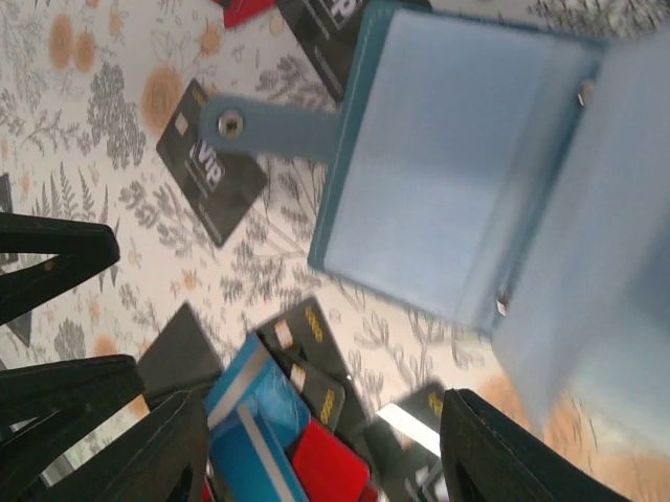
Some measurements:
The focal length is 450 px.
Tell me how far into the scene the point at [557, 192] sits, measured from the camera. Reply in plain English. Seen from the camera, the point at [557, 192] lies at a depth of 14.9 cm.
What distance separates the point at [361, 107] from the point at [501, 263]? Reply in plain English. The segment joining the point at [361, 107] and the point at [501, 263] has a length of 7.4 cm.
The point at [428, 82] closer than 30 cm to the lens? yep
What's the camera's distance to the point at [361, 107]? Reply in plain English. From the lens, the point at [361, 107] is about 16.2 cm away.
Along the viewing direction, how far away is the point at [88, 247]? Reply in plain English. The scene depth at the point at [88, 247] is 15.5 cm.
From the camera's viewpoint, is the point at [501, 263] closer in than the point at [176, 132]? yep
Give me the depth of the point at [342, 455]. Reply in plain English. The image puts the point at [342, 455] at a depth of 20.3 cm.
